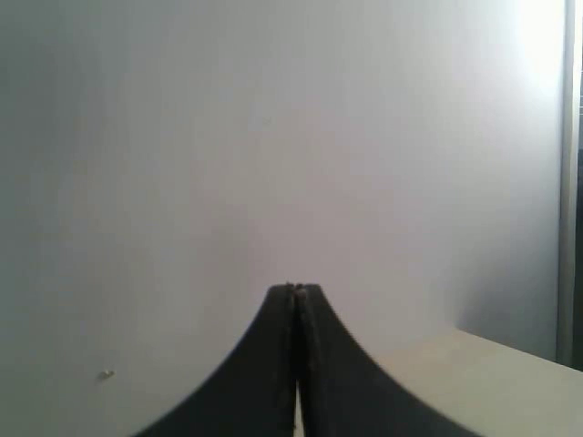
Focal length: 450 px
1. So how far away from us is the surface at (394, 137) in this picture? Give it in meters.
0.954 meters.
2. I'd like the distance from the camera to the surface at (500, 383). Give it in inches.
35.7 inches.
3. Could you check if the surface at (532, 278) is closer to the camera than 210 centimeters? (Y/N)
Y.
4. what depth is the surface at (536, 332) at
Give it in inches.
54.5 inches.
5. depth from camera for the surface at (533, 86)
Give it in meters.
1.228 meters.
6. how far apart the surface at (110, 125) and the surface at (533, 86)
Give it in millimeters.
1108 millimeters.
